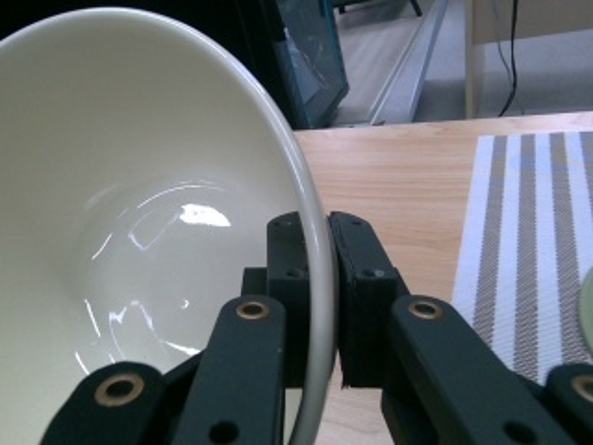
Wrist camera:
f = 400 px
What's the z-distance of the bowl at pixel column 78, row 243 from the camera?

The depth is 17.3 cm.

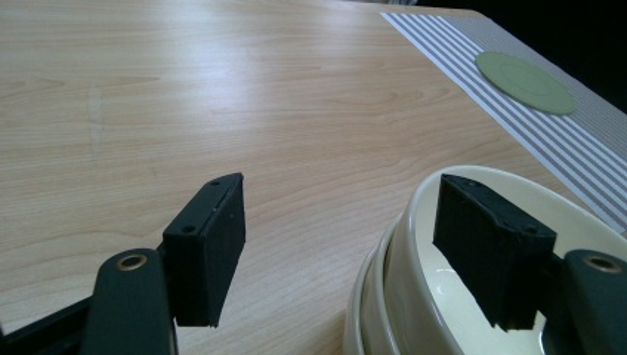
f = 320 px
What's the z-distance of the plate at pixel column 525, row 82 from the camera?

The depth is 49.2 cm.

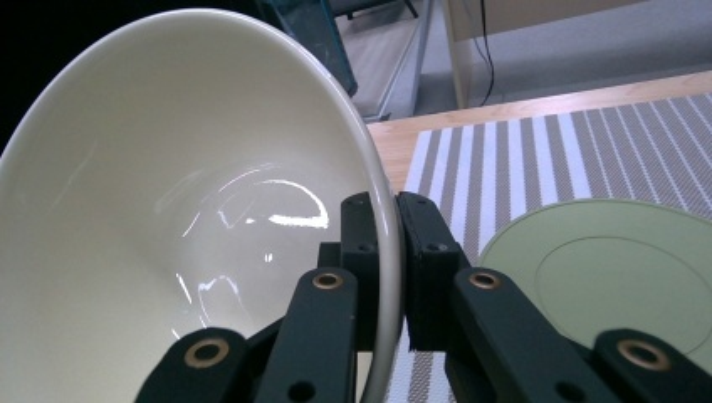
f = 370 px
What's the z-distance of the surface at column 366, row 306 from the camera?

The depth is 7.6 cm.

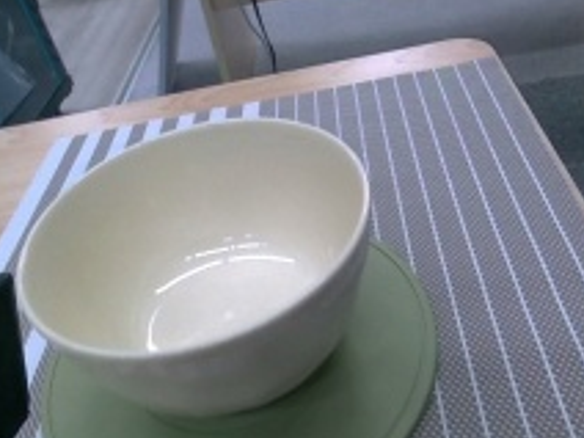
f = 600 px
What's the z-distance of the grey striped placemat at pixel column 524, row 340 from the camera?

The depth is 22.0 cm.

